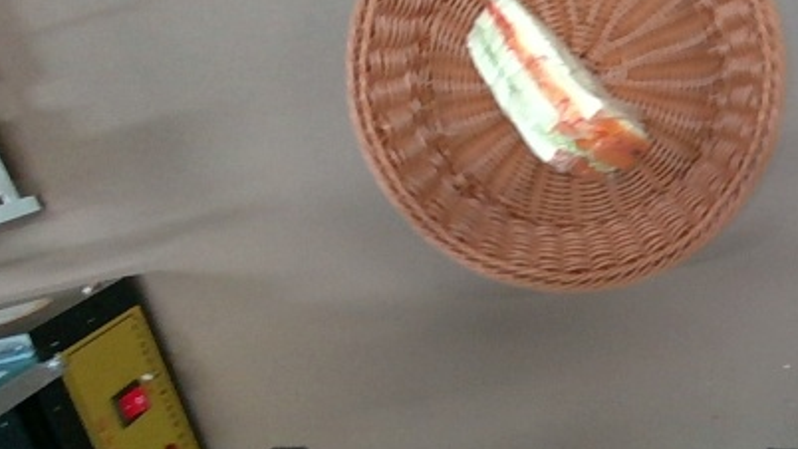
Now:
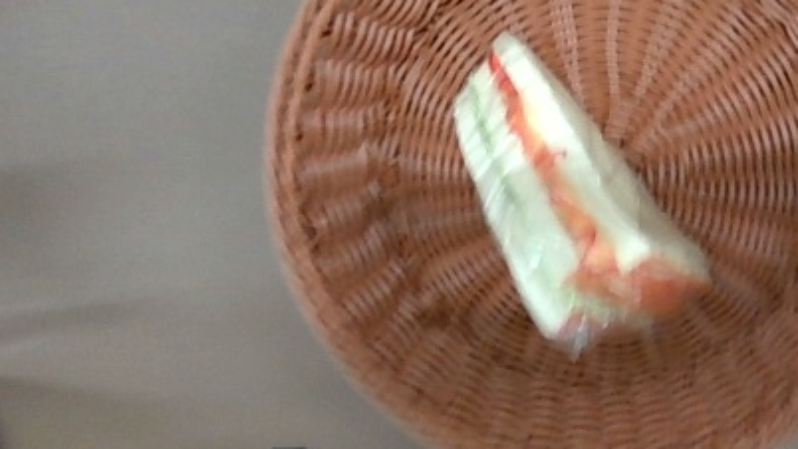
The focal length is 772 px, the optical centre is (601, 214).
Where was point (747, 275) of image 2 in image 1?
[674, 137]
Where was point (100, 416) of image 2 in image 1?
[232, 291]
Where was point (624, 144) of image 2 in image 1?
[583, 55]
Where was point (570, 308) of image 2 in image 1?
[557, 145]
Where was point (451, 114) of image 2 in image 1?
[465, 46]
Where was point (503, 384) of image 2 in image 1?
[518, 228]
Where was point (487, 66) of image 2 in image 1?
[487, 11]
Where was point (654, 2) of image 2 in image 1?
out of view
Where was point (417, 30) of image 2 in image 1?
out of view
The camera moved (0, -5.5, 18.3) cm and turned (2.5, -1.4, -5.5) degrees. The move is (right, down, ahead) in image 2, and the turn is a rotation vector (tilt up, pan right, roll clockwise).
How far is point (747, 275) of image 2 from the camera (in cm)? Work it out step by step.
Same point in image 1: (674, 137)
Lens distortion: small
With the camera's turn undone = (674, 137) rotated by (-2.5, 1.4, 5.5) degrees = (698, 179)
Shift in y = 179 − 275 = -96 px
Pixels from centre = 179 − 214 = -35 px
Depth = (focal length × move down − pixels from centre × move ahead) ÷ shift = (772 × (-5.5) − (-35) × 18.3) ÷ (-96) = (-4246 − (-640.5)) ÷ (-96) = -3605.5 ÷ (-96) = 37.6 cm
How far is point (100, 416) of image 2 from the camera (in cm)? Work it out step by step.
Same point in image 1: (232, 291)
Lens distortion: small
With the camera's turn undone = (232, 291) rotated by (-2.5, 1.4, 5.5) degrees = (246, 289)
Shift in x = 246 − 100 = 146 px
Pixels from centre = 246 − 601 = -355 px
Depth = (focal length × move right − pixels from centre × move ahead) ÷ shift = (772 × 0 − (-355) × 18.3) ÷ 146 = (0 − (-6496.5)) ÷ 146 = 6496.5 ÷ 146 = 44.5 cm
